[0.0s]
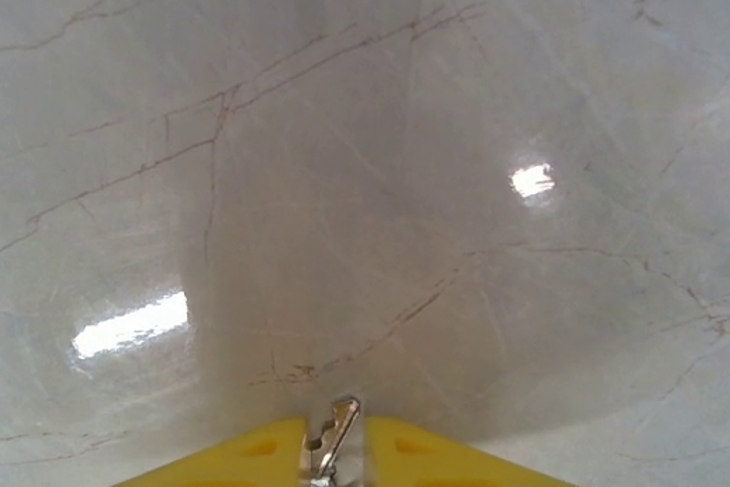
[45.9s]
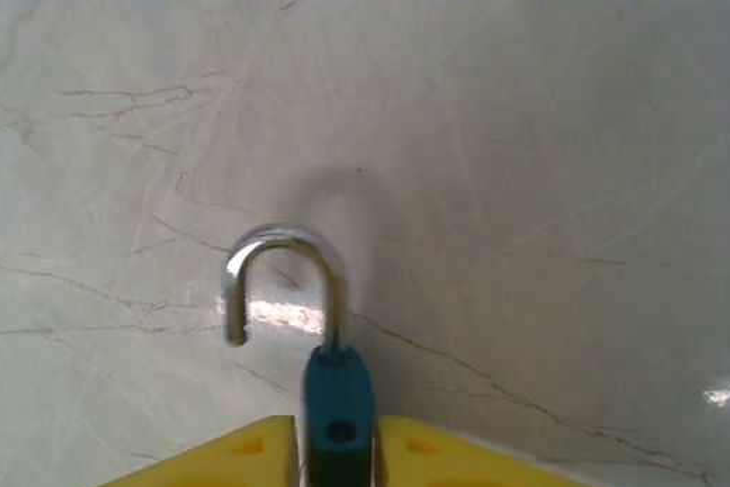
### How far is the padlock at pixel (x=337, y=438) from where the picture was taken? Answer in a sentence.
The camera is 8.4 centimetres from the padlock at pixel (x=337, y=438).

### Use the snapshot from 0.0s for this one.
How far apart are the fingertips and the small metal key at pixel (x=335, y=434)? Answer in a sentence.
The fingertips are 0.2 centimetres from the small metal key at pixel (x=335, y=434).

